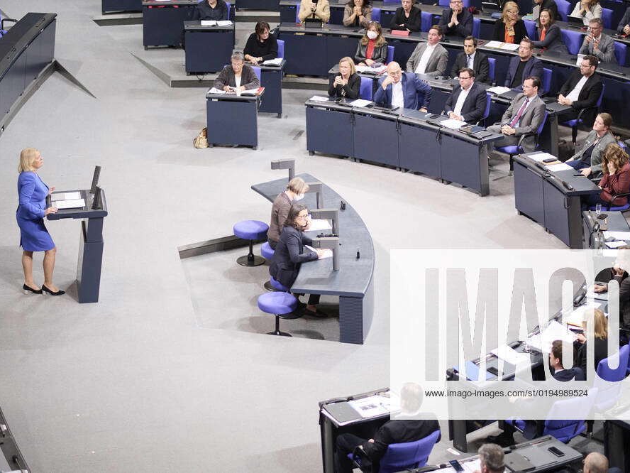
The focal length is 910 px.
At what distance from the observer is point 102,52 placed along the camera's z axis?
56.7 feet

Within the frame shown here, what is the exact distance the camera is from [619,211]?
10343 millimetres

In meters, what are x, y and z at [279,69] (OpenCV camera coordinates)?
(-0.59, -2.72, 14.82)

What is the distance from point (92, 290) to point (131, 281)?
0.60 meters

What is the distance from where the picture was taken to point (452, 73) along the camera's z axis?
14.6 m

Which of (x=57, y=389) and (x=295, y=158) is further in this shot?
(x=295, y=158)

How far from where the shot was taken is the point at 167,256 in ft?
33.5

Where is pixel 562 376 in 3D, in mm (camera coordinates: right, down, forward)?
(1925, 1091, 7050)

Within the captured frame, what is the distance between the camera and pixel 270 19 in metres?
18.9

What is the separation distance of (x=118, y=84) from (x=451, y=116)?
21.2 feet

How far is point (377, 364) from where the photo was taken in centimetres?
834

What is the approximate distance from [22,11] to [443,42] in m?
9.07

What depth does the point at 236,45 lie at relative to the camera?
17.6 m

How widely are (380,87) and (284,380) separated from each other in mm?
6383

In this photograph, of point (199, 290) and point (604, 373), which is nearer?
point (604, 373)

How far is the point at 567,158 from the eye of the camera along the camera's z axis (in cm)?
1321

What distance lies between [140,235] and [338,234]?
253 cm

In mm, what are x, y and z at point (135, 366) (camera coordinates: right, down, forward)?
(-1619, 1166, 8172)

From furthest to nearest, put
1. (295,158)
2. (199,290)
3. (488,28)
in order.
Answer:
(488,28) > (295,158) > (199,290)

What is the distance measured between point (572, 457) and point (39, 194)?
5.49 m

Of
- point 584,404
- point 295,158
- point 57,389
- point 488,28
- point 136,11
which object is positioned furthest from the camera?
point 136,11

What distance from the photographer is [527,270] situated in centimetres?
1020

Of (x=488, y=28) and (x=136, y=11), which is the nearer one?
(x=488, y=28)
